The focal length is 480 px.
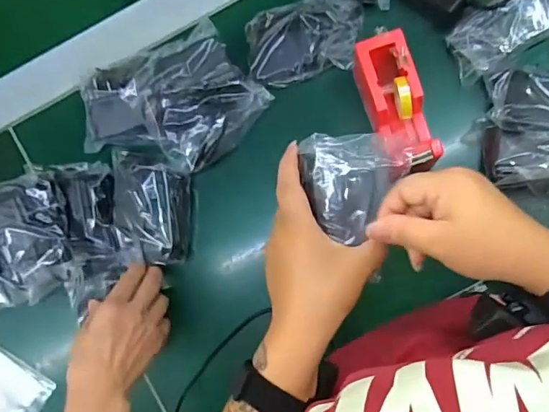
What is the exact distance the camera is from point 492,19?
479 millimetres

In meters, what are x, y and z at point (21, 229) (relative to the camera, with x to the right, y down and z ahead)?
(-0.246, 0.027, 0.526)

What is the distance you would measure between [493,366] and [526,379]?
0.018 m

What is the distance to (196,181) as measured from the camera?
569mm

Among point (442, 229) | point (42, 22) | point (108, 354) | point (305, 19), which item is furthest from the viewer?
point (42, 22)

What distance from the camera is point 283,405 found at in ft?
1.071

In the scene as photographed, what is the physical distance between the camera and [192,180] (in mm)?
563

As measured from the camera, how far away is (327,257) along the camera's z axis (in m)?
0.329

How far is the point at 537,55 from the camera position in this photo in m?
0.491

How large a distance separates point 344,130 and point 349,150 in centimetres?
21.7

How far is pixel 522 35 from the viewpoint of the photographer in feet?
1.543

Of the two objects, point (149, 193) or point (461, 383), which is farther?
point (149, 193)

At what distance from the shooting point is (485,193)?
0.279m

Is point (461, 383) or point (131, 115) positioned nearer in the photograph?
point (461, 383)

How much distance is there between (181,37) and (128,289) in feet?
0.879

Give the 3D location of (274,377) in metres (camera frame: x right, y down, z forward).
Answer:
(0.002, 0.118, 0.321)

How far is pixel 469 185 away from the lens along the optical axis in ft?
0.915

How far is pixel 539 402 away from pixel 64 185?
1.611 feet

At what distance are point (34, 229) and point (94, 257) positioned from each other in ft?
0.209

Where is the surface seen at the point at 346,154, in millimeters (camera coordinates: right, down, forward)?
(55, -36, 344)

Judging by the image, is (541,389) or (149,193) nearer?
(541,389)

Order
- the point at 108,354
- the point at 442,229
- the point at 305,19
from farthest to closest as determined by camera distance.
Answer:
the point at 305,19 > the point at 108,354 > the point at 442,229
